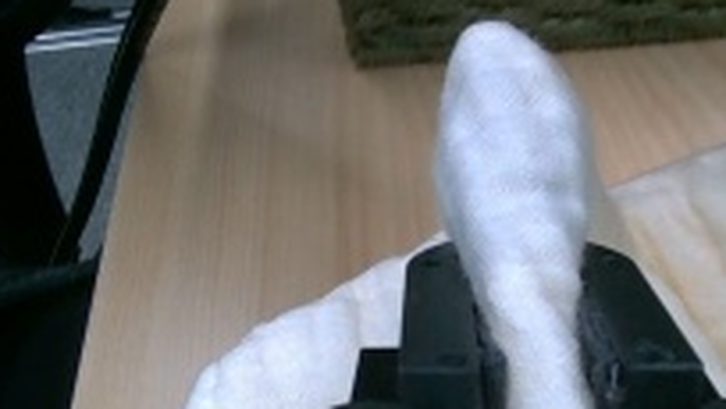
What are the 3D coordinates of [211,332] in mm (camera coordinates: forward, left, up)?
(249, 47, -41)

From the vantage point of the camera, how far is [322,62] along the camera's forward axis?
32.5cm

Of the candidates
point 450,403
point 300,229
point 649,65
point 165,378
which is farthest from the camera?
point 649,65

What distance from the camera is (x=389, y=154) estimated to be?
28.8cm

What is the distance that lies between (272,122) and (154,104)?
0.051 m

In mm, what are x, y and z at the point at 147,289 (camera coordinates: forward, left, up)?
(263, 70, -29)

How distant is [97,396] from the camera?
0.241 metres

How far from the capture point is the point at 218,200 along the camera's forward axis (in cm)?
28.4

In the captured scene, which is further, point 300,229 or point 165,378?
point 300,229

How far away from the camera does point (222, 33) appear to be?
345mm

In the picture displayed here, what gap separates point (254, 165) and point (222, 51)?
0.226 feet

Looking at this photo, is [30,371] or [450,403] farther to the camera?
[30,371]

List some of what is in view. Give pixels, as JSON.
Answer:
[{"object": "cloth", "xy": [521, 264]}]

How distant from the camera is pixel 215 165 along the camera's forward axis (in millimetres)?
296

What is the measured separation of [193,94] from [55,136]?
3.576ft

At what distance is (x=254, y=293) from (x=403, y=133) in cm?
8.4

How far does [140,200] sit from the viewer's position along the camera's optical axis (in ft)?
0.949

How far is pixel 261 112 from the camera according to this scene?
0.311m
